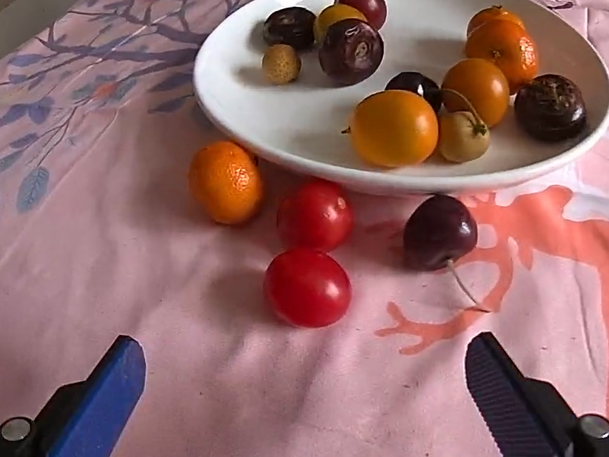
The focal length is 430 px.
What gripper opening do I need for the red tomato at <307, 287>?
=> ~1.2 inches
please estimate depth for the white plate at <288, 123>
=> ~9.2 inches
